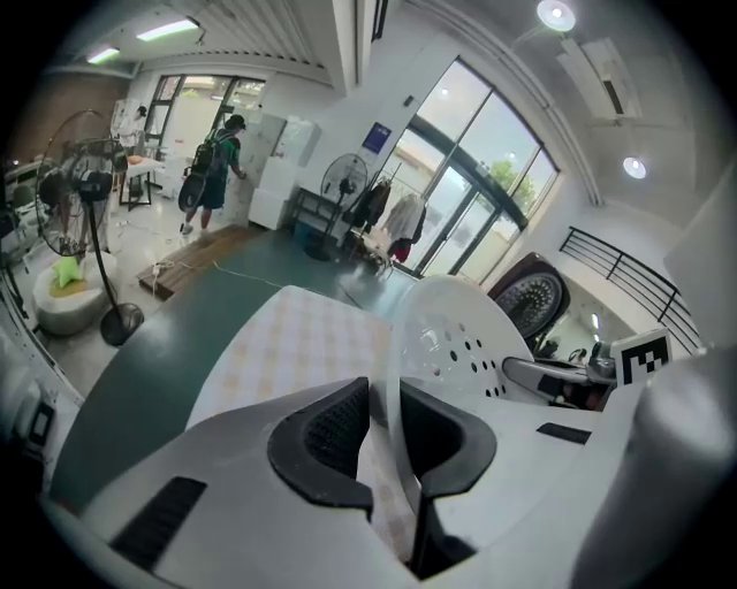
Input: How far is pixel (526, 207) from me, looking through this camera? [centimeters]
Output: 311.4 cm
